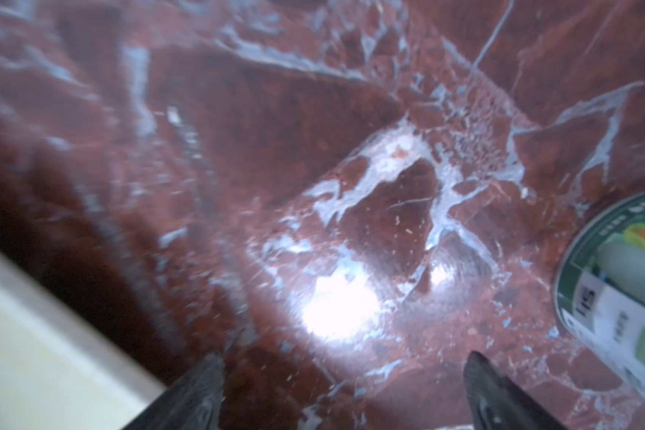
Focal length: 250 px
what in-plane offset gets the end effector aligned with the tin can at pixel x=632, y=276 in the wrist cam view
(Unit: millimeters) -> That's 98 millimetres right and 33 millimetres up.
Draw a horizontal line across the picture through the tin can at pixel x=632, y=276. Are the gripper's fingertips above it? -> No.
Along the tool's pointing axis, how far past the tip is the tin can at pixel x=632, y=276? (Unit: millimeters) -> The tin can at pixel x=632, y=276: 6 millimetres.
